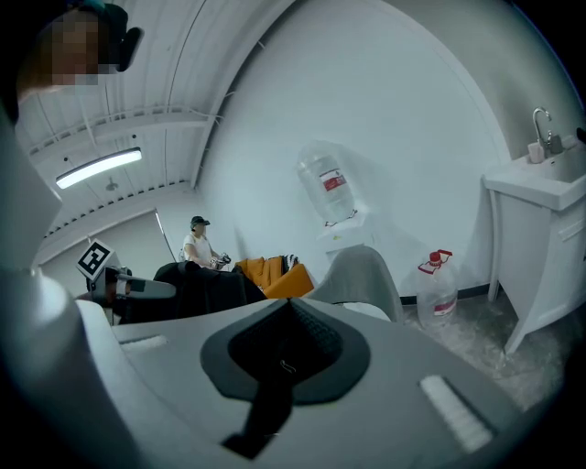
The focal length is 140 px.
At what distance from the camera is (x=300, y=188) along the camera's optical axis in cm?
111.5

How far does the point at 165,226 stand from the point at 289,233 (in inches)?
105.51

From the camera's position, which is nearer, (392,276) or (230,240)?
(392,276)

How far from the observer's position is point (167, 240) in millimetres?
2233

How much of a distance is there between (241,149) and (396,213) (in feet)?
5.342

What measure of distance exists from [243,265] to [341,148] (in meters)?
1.942

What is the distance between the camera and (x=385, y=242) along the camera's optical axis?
830mm

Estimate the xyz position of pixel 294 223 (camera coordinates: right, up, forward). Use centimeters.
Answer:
(2.3, 7.2, 128.9)

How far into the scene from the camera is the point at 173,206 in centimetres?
237.9

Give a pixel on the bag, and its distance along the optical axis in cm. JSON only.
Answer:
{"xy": [198, 288], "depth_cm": 21.0}

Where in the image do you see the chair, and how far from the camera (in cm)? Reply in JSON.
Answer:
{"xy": [362, 272], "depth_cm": 54.9}

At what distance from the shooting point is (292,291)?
1247 millimetres

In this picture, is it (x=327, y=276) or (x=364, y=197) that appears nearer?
(x=327, y=276)

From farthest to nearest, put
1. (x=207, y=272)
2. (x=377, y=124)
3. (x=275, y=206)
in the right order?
(x=275, y=206)
(x=377, y=124)
(x=207, y=272)

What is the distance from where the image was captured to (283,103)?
0.905 m

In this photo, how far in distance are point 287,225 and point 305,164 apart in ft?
2.272

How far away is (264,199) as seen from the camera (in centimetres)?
144.7

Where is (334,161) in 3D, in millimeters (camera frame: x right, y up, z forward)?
(250, 405, 746)

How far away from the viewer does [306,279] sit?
1387mm
